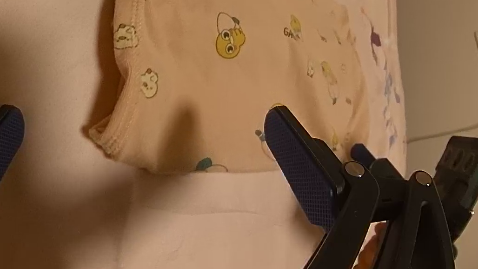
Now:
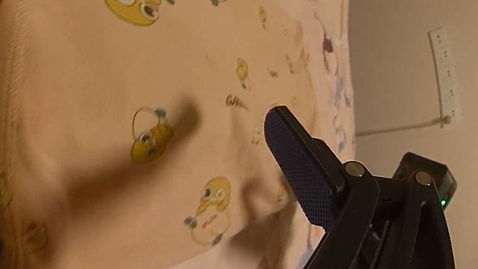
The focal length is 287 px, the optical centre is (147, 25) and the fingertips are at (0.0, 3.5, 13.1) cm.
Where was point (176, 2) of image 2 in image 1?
out of view
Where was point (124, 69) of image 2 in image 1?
out of view
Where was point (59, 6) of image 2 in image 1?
out of view
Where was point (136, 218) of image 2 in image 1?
[218, 107]
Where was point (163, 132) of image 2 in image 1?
[238, 36]
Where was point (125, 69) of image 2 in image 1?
out of view
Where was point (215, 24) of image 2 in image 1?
out of view
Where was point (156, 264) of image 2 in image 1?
[233, 164]
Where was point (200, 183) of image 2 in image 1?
[267, 100]
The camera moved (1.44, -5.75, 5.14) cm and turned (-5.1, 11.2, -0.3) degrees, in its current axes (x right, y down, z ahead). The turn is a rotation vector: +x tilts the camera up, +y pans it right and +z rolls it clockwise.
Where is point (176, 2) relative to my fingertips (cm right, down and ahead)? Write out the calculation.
Match in image 1: out of view, so can't triangulate
Depth by eye: about 16.9 cm
Right of the camera = (x - centre x) * depth / focal length = (176 - 147) * 16.9 / 287 = 1.7 cm
Down from the camera = (y - centre y) * depth / focal length = (2 - 25) * 16.9 / 287 = -1.4 cm
From the fingertips = (right, down, depth) - fingertips = (1.7, -1.4, 16.9) - (0.0, 3.5, 13.1) = (1.7, -4.9, 3.8) cm
Between the fingers? no
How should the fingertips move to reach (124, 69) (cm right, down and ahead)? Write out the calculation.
Match in image 1: out of view, so can't triangulate
Depth by eye: about 12.1 cm
Right of the camera = (x - centre x) * depth / focal length = (124 - 147) * 12.1 / 287 = -1.0 cm
Down from the camera = (y - centre y) * depth / focal length = (69 - 25) * 12.1 / 287 = 1.9 cm
From the fingertips = (right, down, depth) - fingertips = (-1.0, 1.9, 12.1) - (0.0, 3.5, 13.1) = (-1.0, -1.6, -1.0) cm
Between the fingers? no
